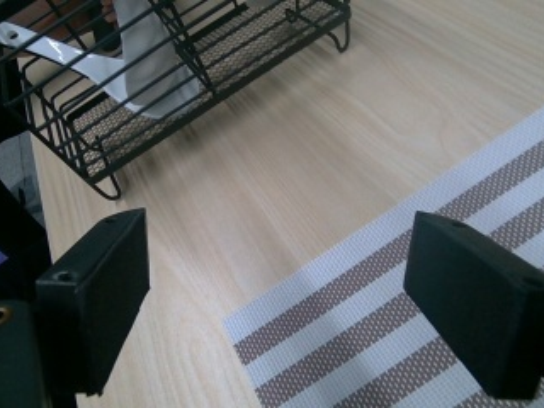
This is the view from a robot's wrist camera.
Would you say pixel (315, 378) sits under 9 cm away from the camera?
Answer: No
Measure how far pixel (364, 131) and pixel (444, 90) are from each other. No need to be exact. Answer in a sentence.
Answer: I'd say 5 cm.
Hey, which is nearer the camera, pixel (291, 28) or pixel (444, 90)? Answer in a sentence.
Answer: I'd say pixel (444, 90).
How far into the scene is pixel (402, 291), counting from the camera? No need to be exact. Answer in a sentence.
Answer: I'd estimate 17 cm.
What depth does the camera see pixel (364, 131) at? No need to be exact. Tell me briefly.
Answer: 23 cm, roughly.
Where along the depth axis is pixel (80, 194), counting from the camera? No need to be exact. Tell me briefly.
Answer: Roughly 26 cm from the viewpoint.
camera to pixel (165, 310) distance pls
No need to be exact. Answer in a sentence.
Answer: I'd estimate 20 cm.
